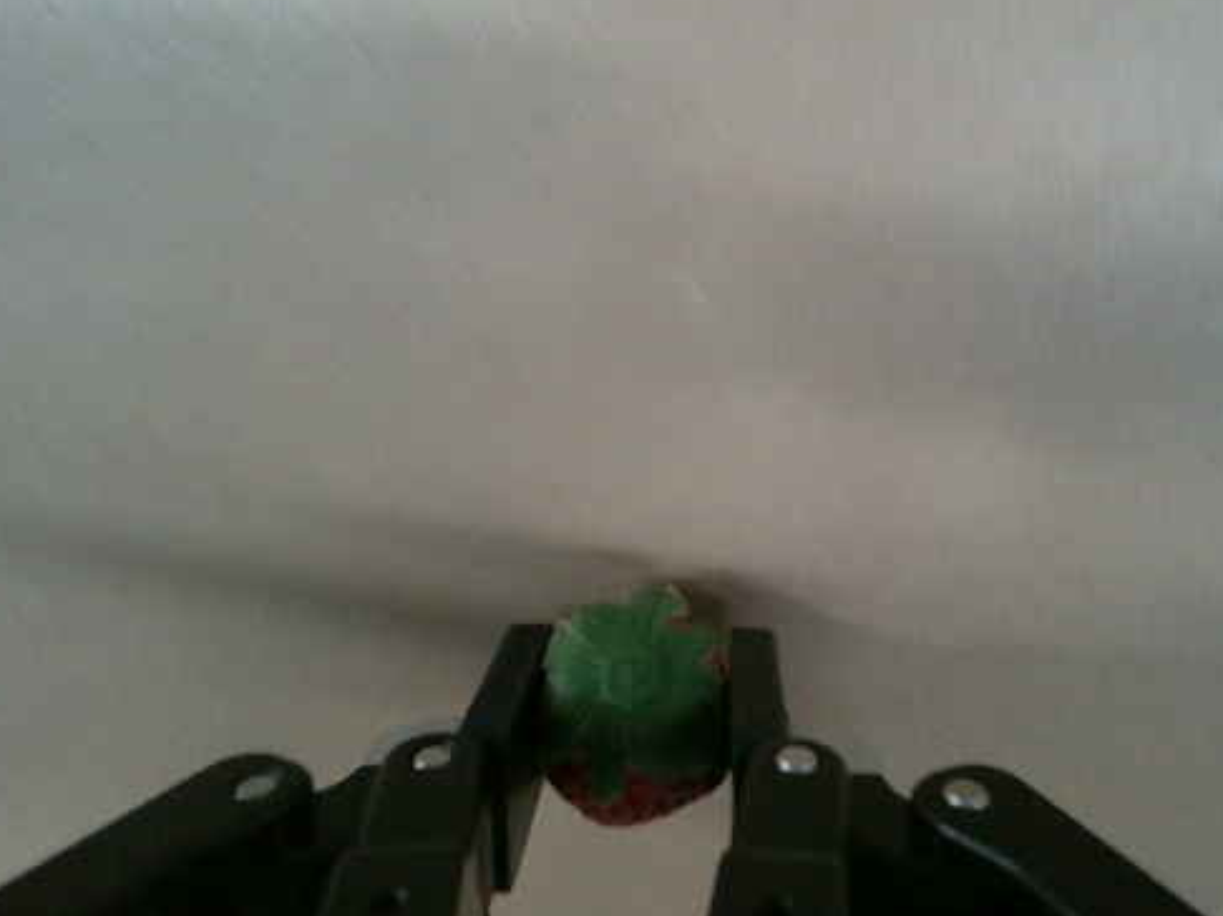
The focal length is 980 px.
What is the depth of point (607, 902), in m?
0.170
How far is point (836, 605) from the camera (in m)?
0.156
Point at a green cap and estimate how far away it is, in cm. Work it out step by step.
Location: (632, 705)
Edge pixels: (547, 698), (723, 692)
Size in the image = sqrt((723 - 547)^2 + (698 - 692)^2) = 176 px
Real size: about 2.5 cm
Depth = focal length * real size / size in the image = 980 * 2.5 / 176 = 13.9 cm
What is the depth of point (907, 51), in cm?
13.8
